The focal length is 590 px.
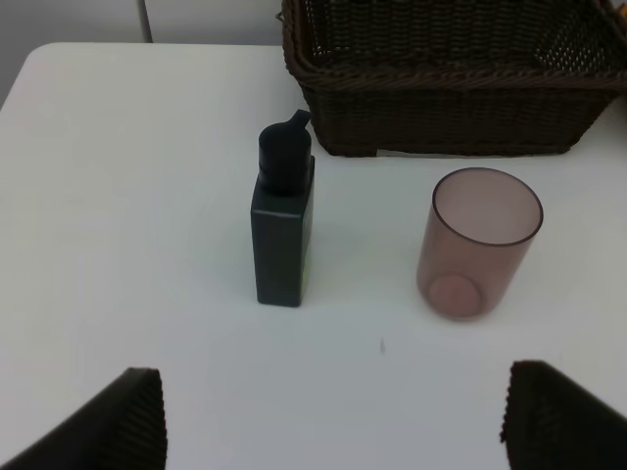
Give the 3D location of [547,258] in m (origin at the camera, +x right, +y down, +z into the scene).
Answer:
(0.186, 0.021, 0.477)

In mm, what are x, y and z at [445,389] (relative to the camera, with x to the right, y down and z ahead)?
(89, 106, 402)

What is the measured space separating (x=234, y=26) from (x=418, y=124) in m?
0.290

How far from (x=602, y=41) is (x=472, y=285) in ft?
0.953

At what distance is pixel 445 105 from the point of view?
0.490 metres

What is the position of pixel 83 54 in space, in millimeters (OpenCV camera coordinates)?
(-246, -191, 647)

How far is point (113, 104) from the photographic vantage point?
0.593m

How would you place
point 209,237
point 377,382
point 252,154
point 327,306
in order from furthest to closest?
point 252,154 > point 209,237 > point 327,306 > point 377,382

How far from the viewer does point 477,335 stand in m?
0.430

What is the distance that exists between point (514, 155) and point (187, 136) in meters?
0.305

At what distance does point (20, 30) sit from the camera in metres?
0.692

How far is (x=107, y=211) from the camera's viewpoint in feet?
1.642

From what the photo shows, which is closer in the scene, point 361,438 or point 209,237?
point 361,438

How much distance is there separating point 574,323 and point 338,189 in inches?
8.47

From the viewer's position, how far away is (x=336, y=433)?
38.1 cm

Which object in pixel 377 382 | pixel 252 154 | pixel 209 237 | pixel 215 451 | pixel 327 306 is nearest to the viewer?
pixel 215 451

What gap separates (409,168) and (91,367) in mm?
311

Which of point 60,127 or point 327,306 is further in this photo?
point 60,127

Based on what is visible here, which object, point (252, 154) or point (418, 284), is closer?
point (418, 284)

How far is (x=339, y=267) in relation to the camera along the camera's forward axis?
1.532ft

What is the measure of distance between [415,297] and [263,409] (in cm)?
14.2

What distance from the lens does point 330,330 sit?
0.430 m

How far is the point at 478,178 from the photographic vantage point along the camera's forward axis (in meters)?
0.397
